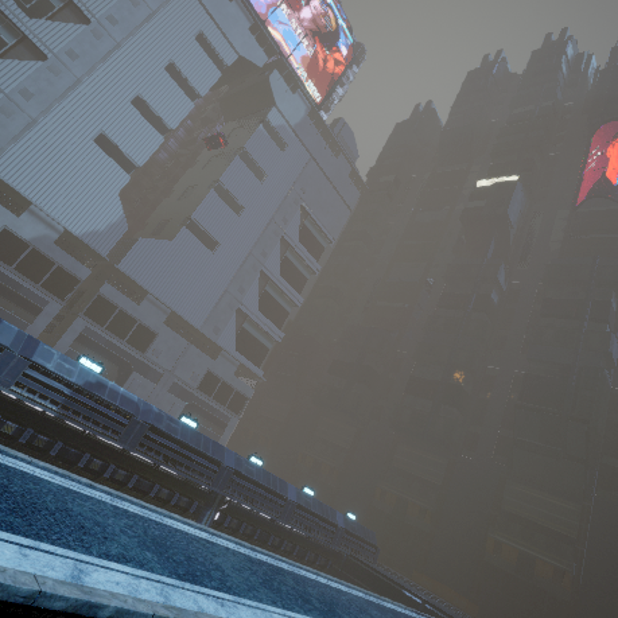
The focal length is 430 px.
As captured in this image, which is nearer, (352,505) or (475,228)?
(352,505)

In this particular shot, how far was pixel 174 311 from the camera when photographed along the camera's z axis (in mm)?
48416

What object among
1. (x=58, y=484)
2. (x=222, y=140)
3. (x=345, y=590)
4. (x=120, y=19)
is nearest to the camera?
(x=58, y=484)

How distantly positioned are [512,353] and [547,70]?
5047cm

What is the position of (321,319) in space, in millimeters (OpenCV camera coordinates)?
(1853, 1371, 65902)

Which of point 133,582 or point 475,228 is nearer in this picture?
point 133,582

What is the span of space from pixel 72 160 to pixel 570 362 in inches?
2020

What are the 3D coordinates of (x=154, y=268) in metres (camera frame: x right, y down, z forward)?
(-16.79, -4.55, 46.61)

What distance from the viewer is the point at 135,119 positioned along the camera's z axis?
4355cm

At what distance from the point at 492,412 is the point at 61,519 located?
47.7 meters

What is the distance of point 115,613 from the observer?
4.34 metres

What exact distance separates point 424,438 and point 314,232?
108 ft

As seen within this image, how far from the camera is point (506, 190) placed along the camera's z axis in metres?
55.2

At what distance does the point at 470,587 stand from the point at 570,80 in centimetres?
7469

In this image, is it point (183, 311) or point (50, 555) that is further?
point (183, 311)

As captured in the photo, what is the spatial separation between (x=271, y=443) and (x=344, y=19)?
6495 centimetres

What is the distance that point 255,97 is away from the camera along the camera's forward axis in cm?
5830

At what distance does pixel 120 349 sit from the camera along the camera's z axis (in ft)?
148

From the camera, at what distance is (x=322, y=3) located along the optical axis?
60742mm

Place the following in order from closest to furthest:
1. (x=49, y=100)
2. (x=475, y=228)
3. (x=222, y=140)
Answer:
(x=49, y=100) → (x=222, y=140) → (x=475, y=228)

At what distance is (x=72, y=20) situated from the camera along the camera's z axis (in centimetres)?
3888

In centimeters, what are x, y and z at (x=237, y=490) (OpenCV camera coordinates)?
(-395, 995, 2495)

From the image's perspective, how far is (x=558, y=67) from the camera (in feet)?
218
